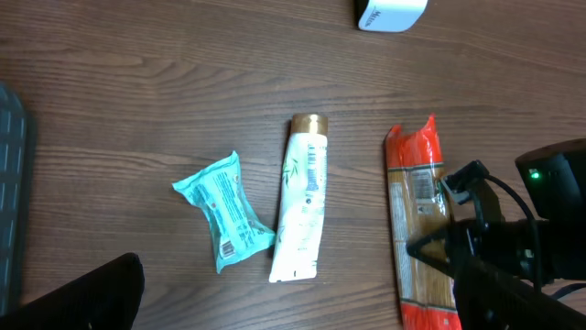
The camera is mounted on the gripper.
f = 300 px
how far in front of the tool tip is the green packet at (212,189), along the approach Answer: 23 cm
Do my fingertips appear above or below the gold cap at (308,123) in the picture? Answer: below
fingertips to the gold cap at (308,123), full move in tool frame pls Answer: right: 2 cm / down: 4 cm / forward: 29 cm
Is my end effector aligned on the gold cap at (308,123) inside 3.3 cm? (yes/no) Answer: no
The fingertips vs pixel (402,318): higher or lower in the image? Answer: higher
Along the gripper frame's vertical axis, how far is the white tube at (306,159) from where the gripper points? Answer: down: 8 cm
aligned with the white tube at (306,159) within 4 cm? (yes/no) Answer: no
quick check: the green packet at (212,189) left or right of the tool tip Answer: left
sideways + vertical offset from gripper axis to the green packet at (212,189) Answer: left: 10 cm / down: 11 cm
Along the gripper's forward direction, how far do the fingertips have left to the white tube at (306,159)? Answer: 26 cm
